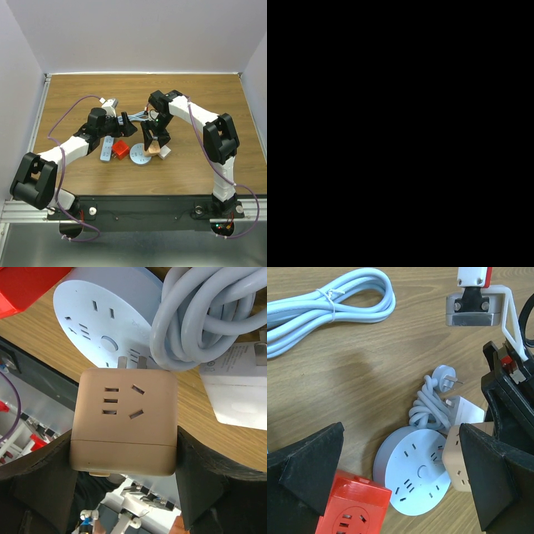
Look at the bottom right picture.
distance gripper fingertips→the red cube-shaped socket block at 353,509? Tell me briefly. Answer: Estimated at 3.3 inches.
